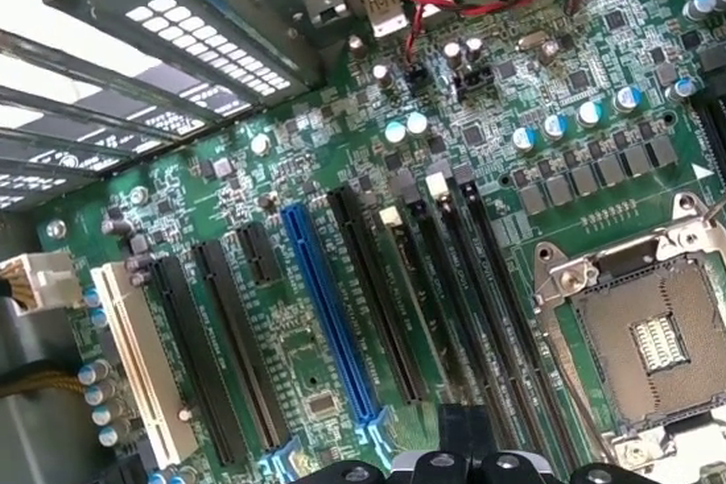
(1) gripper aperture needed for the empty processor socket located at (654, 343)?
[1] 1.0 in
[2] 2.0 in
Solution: [2]
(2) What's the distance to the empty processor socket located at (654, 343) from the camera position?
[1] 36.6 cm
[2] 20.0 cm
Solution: [2]
